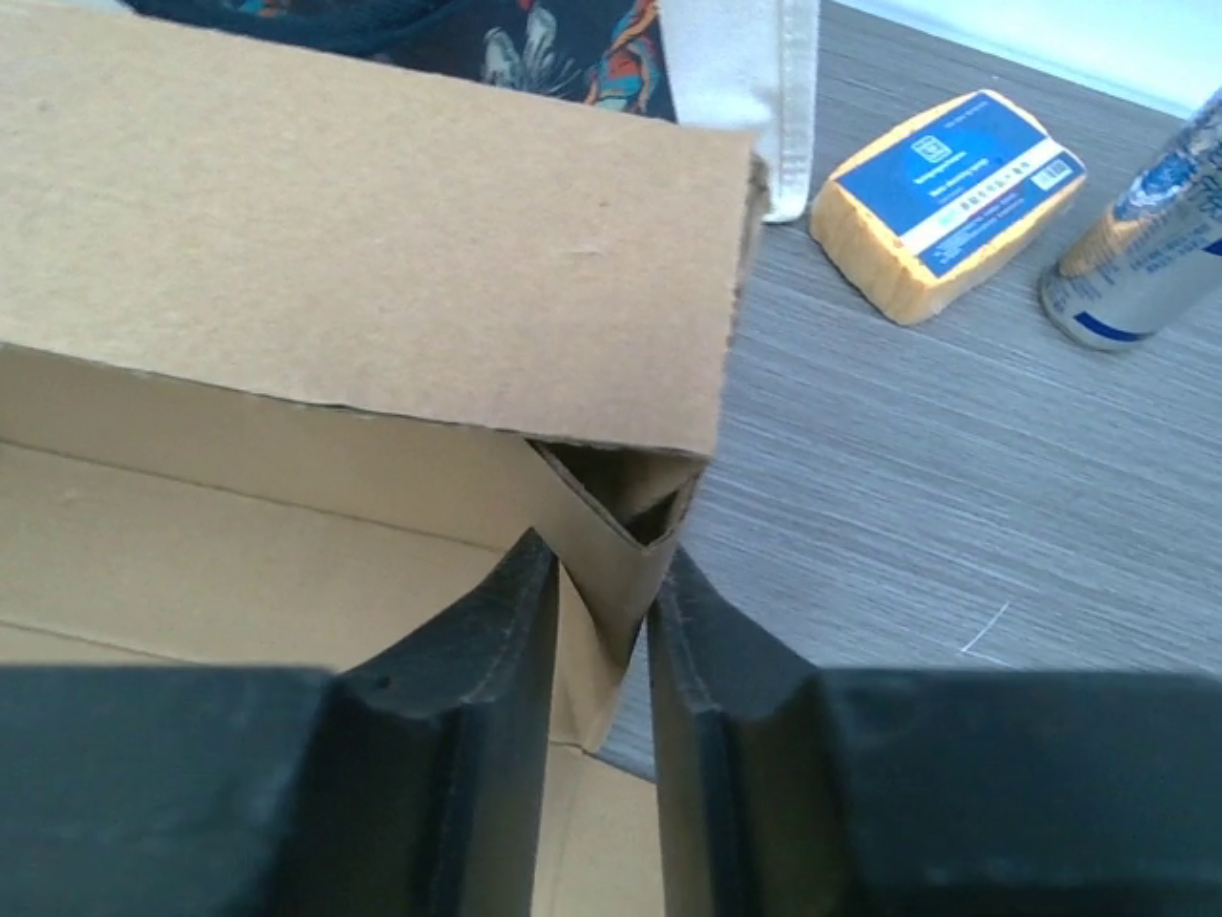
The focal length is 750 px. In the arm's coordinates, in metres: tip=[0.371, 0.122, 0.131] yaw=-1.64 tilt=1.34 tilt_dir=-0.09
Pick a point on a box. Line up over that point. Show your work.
Box: at (350, 323)
Going straight down, the gripper lands at: (599, 548)
Error right in the picture ~ -0.033 m
Error up in the picture ~ 0.001 m
Picture right, in the arm's axes = (cos(yaw), sin(yaw)) = (cos(-1.64), sin(-1.64)) = (-0.069, -0.998)
Picture up, in the arm's axes = (-sin(yaw), cos(yaw)) = (0.998, -0.069)
Move = error right * picture right + error up * picture up = -0.033 * (-0.069, -0.998) + 0.001 * (0.998, -0.069) = (0.003, 0.033) m
New position = tip + move = (0.371, 0.122) + (0.003, 0.033) = (0.374, 0.155) m
Length of the move = sqrt(0.003**2 + 0.033**2) = 0.033 m
Lined up before the move (within 0.02 m)? 0.033 >= 0.02, so no
